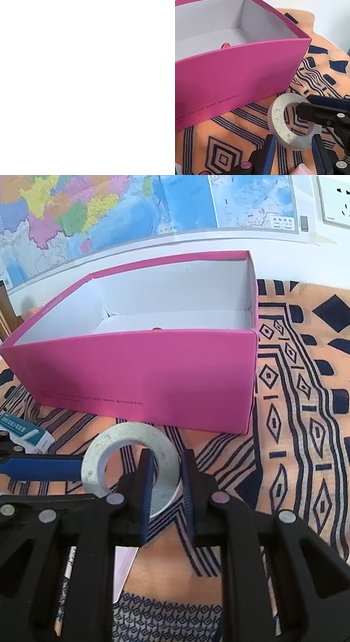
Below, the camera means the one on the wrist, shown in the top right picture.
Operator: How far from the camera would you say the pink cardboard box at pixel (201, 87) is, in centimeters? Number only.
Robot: 13.9
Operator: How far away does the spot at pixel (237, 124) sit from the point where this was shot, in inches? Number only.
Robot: 7.5
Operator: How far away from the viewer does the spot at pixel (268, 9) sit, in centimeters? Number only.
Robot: 23.6
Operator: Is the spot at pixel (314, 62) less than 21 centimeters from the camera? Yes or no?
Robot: No.
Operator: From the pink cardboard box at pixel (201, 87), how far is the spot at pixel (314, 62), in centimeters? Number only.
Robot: 26.1
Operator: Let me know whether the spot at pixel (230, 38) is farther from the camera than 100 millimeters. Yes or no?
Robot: Yes.
